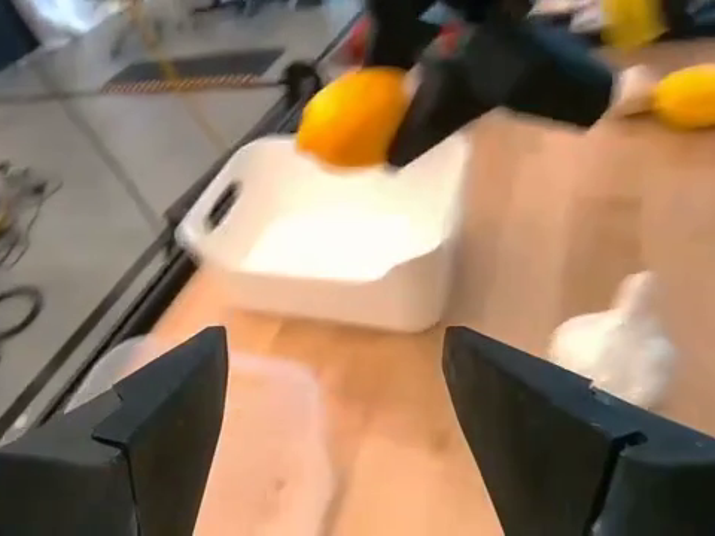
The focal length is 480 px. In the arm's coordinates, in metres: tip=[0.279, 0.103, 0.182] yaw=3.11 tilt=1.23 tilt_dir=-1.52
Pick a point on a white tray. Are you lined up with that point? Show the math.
White tray: pixel (326, 255)
Spot straight below the gripper: below the picture
Gap right in the picture ≈ -0.025 m
Gap up in the picture ≈ 0.258 m
Picture right, in the arm's axes = (cos(yaw), sin(yaw)) = (cos(3.11), sin(3.11)) = (-1.000, 0.032)
Picture up, in the arm's axes = (-sin(yaw), cos(yaw)) = (-0.032, -1.000)
Move = gap right × picture right + gap up × picture up = -0.025 × (-1.000, 0.032) + 0.258 × (-0.032, -1.000) = (0.017, -0.259) m
Target = tip + move = (0.279, 0.103) + (0.017, -0.259) = (0.296, -0.156) m
Length of the move = √(0.017² + (-0.259)²) = 0.260 m
Lined up (within 0.02 m)? 0.260 ≥ 0.02, so no
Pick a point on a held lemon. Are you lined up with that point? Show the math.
Held lemon: pixel (353, 115)
Spot straight below the gripper: below the picture
Gap right in the picture ≈ 0.018 m
Gap up in the picture ≈ 0.185 m
Picture right, in the arm's axes = (cos(yaw), sin(yaw)) = (cos(3.11), sin(3.11)) = (-1.000, 0.032)
Picture up, in the arm's axes = (-sin(yaw), cos(yaw)) = (-0.032, -1.000)
Move = gap right × picture right + gap up × picture up = 0.018 × (-1.000, 0.032) + 0.185 × (-0.032, -1.000) = (-0.024, -0.184) m
Target = tip + move = (0.279, 0.103) + (-0.024, -0.184) = (0.255, -0.081) m
Length of the move = √((-0.024)² + (-0.184)²) = 0.186 m
Lined up (within 0.02 m)? 0.186 ≥ 0.02, so no
